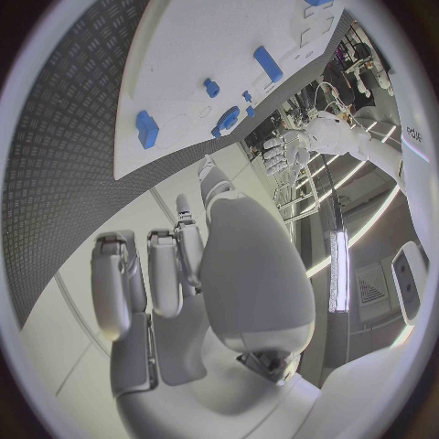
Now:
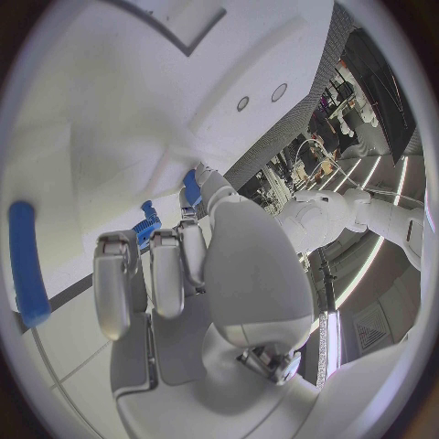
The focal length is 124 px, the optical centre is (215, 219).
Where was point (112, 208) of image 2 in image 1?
[241, 83]
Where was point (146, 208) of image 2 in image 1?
[246, 94]
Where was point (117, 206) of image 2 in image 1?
[243, 83]
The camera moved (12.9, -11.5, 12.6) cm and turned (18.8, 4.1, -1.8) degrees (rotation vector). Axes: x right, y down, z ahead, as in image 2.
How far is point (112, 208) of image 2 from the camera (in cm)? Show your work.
Same point in image 1: (241, 83)
Lens distortion: too large to triangulate
Depth by eye ≈ 8.8 cm
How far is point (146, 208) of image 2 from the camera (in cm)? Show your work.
Same point in image 1: (246, 94)
Lens distortion: too large to triangulate
Depth by eye ≈ 12.8 cm
